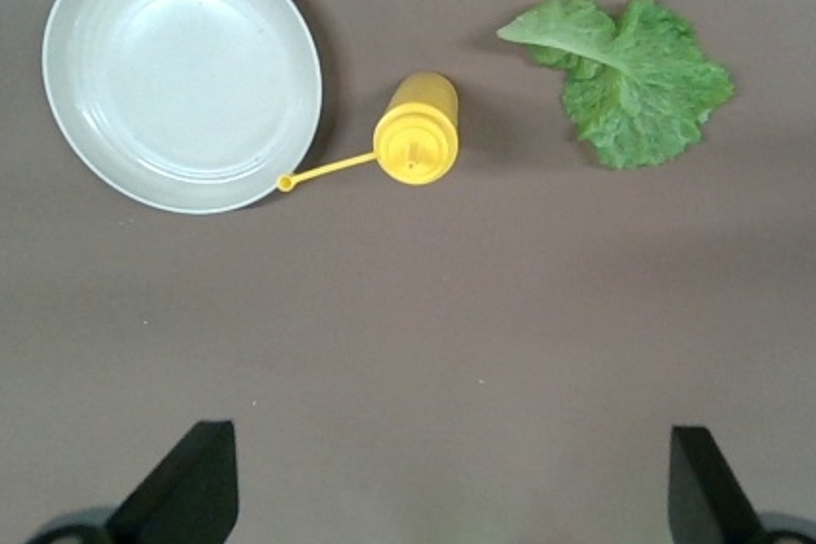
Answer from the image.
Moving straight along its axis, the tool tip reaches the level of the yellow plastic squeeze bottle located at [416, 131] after 25.4 cm.
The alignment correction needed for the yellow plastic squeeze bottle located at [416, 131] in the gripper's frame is 3.7 cm to the left and 5.4 cm up.
